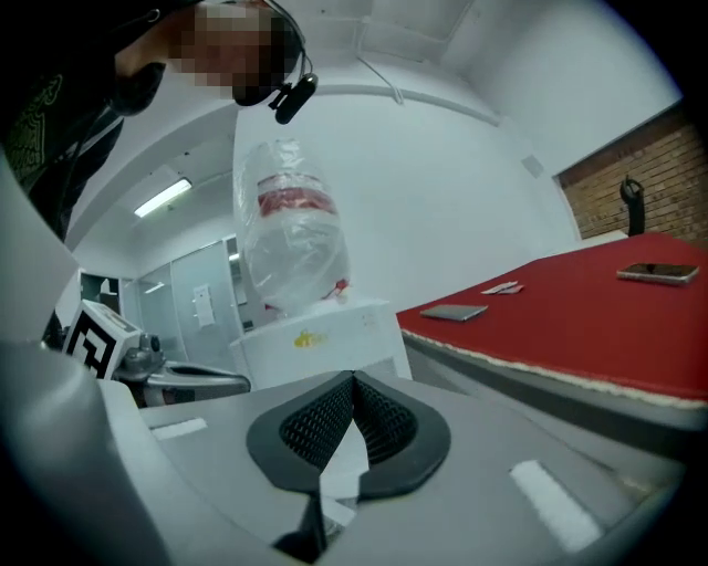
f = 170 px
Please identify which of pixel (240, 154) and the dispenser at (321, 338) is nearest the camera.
It's the dispenser at (321, 338).
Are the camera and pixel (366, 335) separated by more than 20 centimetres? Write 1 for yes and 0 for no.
1
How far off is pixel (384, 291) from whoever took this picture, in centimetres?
It's roughly 60.7 centimetres from the lens.
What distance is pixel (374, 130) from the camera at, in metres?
The camera is 0.696 metres from pixel (374, 130).
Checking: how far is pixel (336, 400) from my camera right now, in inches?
Approximately 3.4 inches.
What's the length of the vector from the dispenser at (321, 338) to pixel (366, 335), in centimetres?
Looks like 7.3 centimetres.
